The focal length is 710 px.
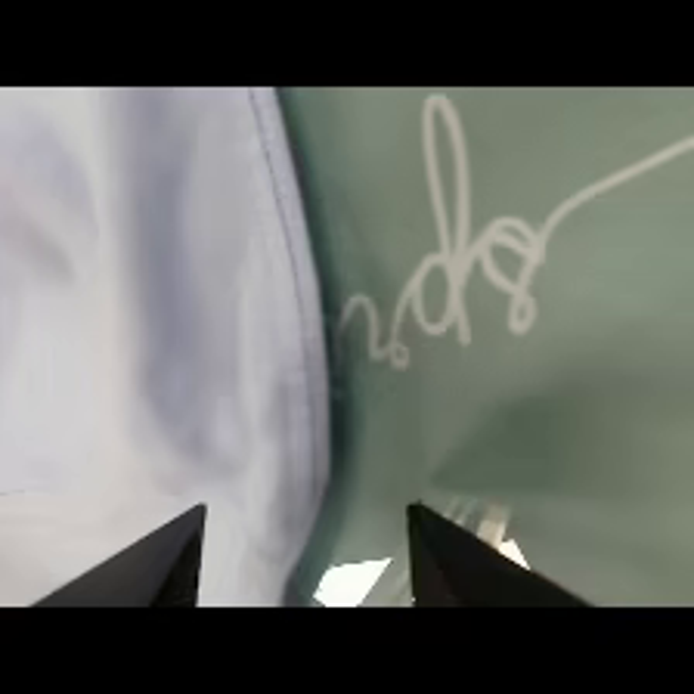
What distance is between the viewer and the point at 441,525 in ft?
0.58

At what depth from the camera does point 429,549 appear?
171 millimetres

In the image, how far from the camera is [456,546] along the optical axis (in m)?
0.16

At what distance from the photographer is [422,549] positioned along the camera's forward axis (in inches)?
6.87
